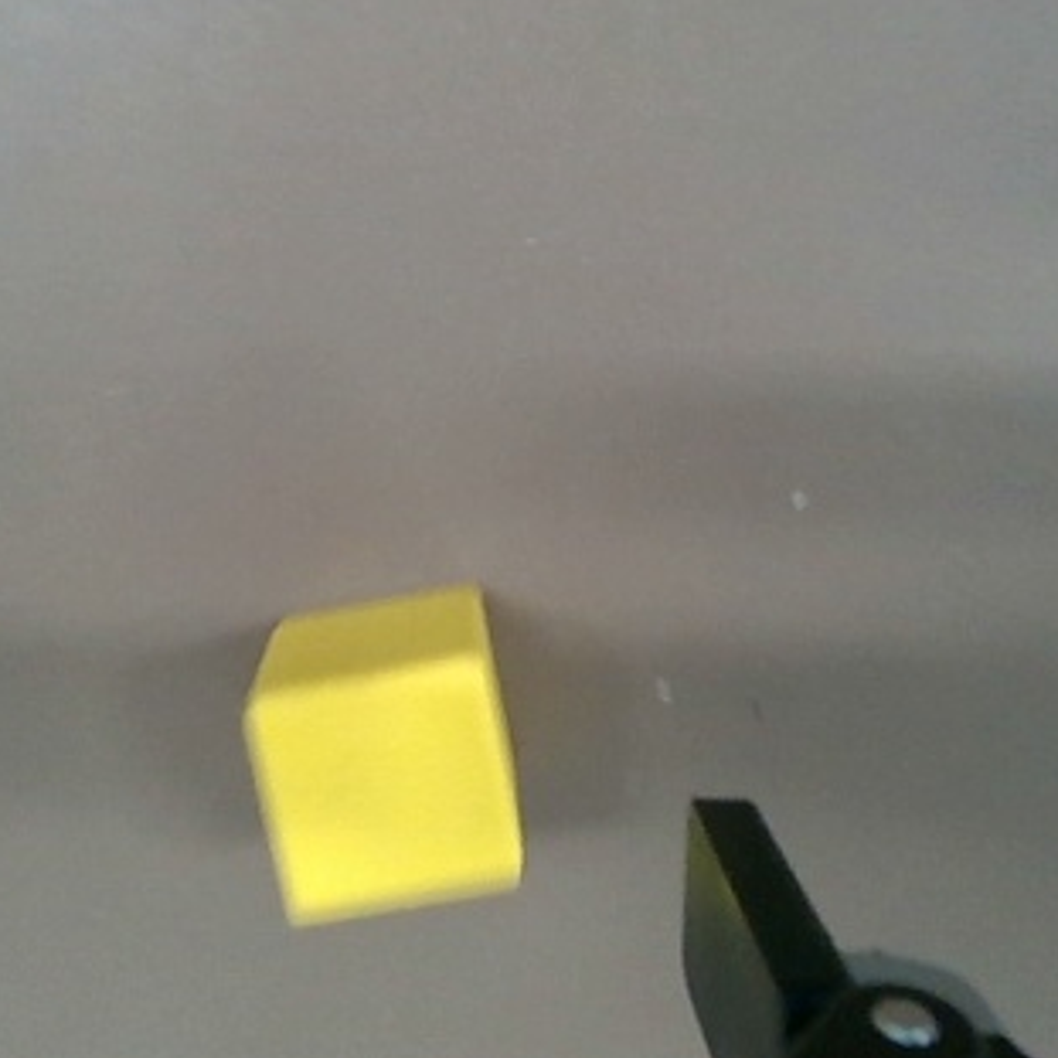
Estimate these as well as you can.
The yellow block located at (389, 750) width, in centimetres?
I'd estimate 5.3 centimetres.
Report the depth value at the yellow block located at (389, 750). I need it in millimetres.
267 millimetres or so.
